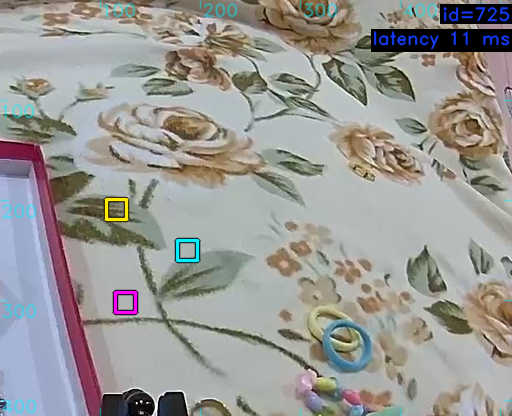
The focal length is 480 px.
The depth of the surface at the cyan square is 32.7 cm.
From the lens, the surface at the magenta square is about 27.2 cm away.
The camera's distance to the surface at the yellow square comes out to 32.9 cm.
